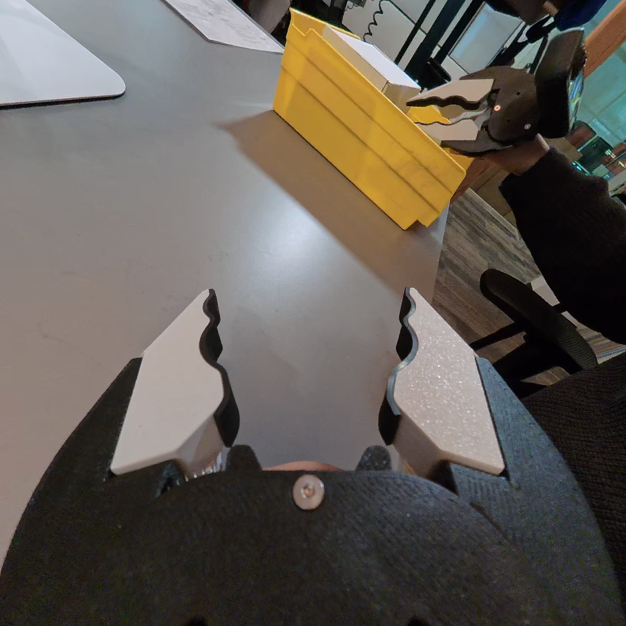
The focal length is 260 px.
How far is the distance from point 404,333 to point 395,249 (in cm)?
27.3

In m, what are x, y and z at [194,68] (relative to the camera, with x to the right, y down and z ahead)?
(-0.153, -0.316, 0.339)

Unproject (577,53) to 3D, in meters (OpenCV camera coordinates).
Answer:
(0.232, -0.228, 0.231)

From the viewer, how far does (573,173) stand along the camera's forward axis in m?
0.343

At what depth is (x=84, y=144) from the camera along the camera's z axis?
202mm

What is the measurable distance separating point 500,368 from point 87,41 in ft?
2.285

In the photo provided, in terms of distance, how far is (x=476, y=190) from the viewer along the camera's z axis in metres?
3.740

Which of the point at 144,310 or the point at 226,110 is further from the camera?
the point at 226,110

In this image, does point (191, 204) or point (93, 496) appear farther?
point (191, 204)

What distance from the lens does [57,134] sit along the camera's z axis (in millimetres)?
195

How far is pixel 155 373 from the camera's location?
8.0cm

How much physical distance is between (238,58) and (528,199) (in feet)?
1.632

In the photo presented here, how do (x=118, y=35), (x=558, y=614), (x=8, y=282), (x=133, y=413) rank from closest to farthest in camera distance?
(x=558, y=614) → (x=133, y=413) → (x=8, y=282) → (x=118, y=35)

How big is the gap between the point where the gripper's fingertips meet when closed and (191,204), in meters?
0.147

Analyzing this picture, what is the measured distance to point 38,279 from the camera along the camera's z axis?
144mm

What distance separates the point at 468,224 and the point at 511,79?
3064 millimetres

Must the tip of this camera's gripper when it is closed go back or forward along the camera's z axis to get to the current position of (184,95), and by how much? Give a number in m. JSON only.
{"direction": "forward", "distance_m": 0.146}

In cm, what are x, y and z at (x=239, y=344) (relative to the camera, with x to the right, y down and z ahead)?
(-5.0, 2.2, 17.9)

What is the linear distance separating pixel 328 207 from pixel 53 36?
0.297 m

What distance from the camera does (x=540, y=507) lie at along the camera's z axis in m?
0.052

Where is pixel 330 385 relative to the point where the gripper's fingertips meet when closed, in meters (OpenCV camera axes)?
(0.013, 0.069, 0.044)

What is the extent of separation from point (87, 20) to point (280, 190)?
0.897ft

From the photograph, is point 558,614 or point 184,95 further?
point 184,95

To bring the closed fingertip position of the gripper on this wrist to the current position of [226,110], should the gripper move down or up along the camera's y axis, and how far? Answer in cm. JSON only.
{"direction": "up", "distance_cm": 23.7}

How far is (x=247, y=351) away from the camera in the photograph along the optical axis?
0.589ft

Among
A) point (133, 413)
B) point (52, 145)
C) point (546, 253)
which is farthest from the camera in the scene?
point (546, 253)

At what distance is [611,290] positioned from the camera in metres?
0.340
